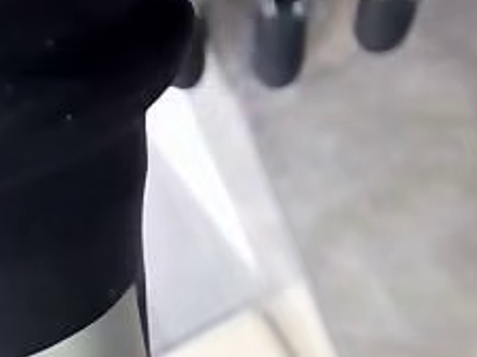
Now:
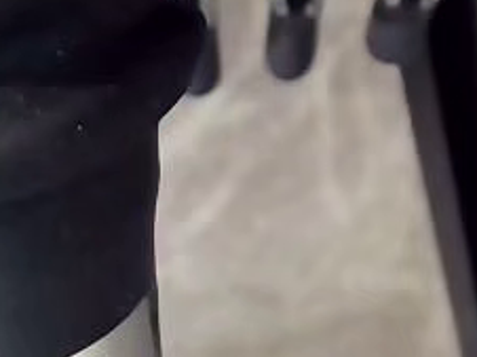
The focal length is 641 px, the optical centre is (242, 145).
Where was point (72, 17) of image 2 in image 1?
on the gripper
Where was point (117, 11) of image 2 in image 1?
on the gripper
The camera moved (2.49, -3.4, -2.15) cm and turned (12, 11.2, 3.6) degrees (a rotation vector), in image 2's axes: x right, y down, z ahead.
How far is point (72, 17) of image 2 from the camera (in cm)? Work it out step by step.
In image 1: it moves with the camera, so can't triangulate
Depth by eye ≈ 5.7 cm
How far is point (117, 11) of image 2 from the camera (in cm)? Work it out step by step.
In image 1: it moves with the camera, so can't triangulate
Depth by eye ≈ 6.1 cm
